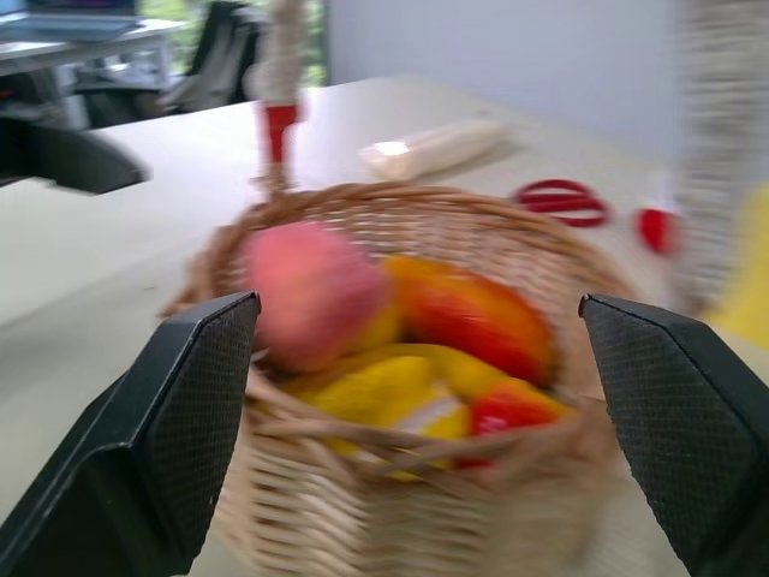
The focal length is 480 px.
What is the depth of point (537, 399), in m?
0.211
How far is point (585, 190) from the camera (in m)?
0.500
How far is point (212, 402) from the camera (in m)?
0.075
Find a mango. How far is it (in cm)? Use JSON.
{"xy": [463, 308], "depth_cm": 26.5}
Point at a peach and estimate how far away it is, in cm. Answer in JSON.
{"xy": [310, 293], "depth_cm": 20.6}
